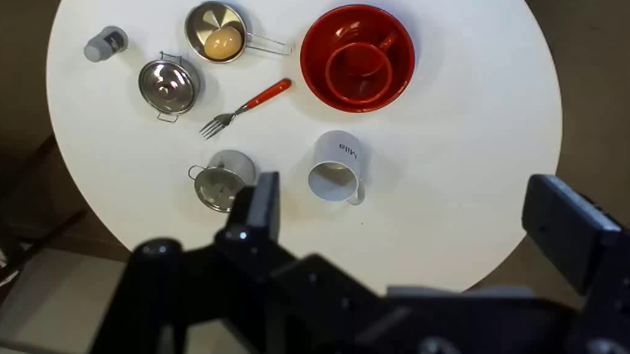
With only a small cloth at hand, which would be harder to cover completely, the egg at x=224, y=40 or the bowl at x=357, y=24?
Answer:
the bowl
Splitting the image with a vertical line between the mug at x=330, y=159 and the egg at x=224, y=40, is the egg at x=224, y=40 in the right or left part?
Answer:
left
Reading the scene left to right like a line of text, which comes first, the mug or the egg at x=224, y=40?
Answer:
the egg
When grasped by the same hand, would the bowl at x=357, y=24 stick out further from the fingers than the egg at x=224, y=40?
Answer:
yes
